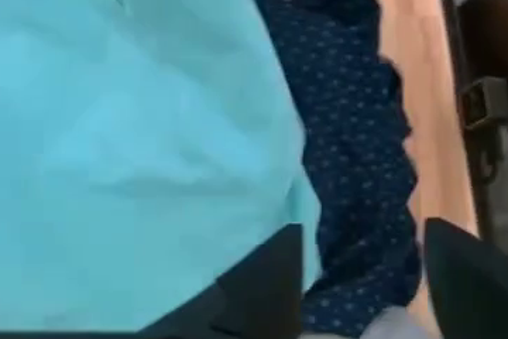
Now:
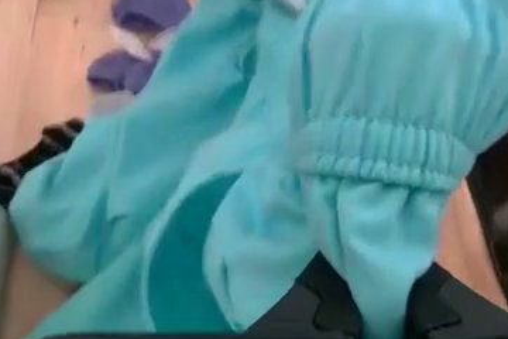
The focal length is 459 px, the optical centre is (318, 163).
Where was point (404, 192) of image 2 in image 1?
moved
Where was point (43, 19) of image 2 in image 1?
out of view
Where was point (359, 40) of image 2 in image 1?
out of view
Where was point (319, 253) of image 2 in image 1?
on the gripper
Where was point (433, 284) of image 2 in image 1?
on the gripper
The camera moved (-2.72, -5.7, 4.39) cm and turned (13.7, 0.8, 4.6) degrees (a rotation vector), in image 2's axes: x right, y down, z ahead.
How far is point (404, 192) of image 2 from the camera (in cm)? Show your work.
Match in image 1: it moved, so can't triangulate
Depth by eye ~ 8.1 cm
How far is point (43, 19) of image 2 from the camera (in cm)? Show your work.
Match in image 1: out of view, so can't triangulate
Depth by eye ~ 48.7 cm
